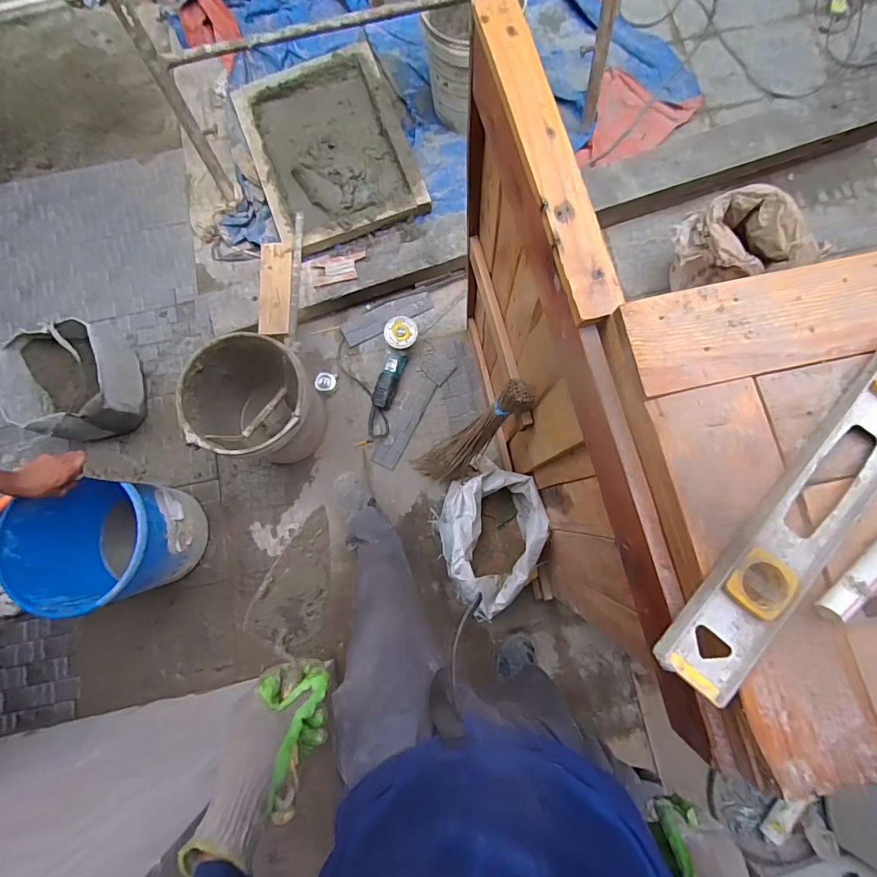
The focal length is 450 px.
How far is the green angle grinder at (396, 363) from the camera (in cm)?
136.5
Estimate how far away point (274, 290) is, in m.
1.329
